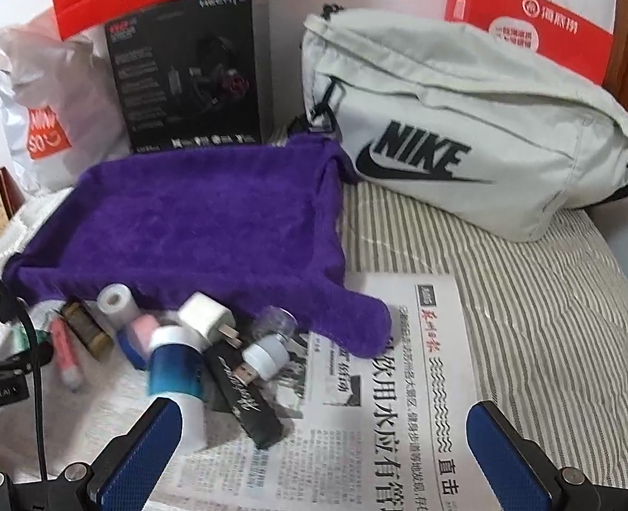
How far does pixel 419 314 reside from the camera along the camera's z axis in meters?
0.24

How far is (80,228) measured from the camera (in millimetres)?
335

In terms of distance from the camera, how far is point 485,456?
0.08 metres

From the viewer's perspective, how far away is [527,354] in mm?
211

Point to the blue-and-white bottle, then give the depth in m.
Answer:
(177,365), 0.179 m

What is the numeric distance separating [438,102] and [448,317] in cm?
20.0

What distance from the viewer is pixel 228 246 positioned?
0.29 meters

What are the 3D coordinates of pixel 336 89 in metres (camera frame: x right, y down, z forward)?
(0.021, -0.174, 0.317)

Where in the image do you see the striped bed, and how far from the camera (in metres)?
(563,316), 0.238 metres

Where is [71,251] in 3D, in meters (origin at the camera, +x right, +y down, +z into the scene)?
(-0.273, -0.015, 0.306)

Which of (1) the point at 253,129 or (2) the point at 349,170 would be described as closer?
(2) the point at 349,170

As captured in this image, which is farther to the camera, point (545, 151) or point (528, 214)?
point (528, 214)

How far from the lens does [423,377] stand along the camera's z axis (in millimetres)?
201

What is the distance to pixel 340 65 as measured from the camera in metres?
0.31

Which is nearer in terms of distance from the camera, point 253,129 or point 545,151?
point 545,151

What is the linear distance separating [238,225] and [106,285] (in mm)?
136

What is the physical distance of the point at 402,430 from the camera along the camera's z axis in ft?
0.58

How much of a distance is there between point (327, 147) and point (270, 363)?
0.24 m

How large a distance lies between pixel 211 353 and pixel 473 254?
0.24 m
